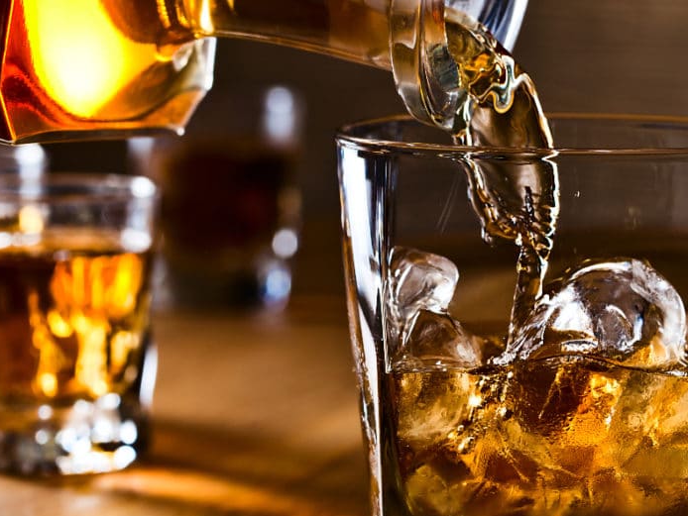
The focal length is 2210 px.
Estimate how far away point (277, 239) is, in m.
0.809
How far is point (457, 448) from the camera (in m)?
0.415
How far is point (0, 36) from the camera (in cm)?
42.1
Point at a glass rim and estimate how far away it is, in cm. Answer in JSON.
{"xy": [603, 153], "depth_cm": 39.9}
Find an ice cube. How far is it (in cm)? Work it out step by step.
Location: (608, 318)
Opposite edges: (518, 326), (684, 313)
Apparent size = √((684 − 518)² + (326 − 313)²) = 167 px
True size ≈ 3.1 cm
Depth = focal length × true size ÷ apparent size = 2210 × 3.1 ÷ 167 = 41.0 cm
